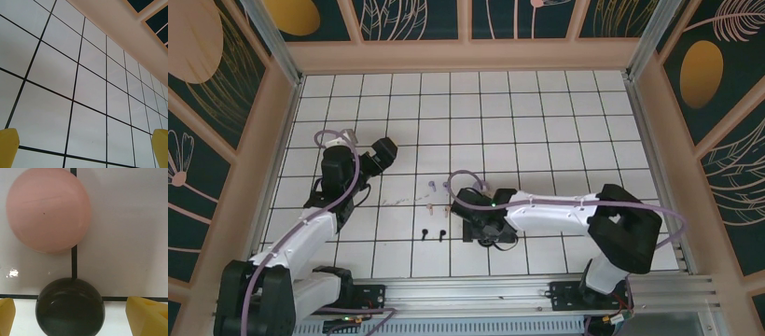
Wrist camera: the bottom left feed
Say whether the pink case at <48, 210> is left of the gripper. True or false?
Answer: True.
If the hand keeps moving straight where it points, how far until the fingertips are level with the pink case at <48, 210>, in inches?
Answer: About 0.4 in along the axis.
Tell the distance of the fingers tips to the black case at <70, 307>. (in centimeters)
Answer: Close to 0.3 cm.
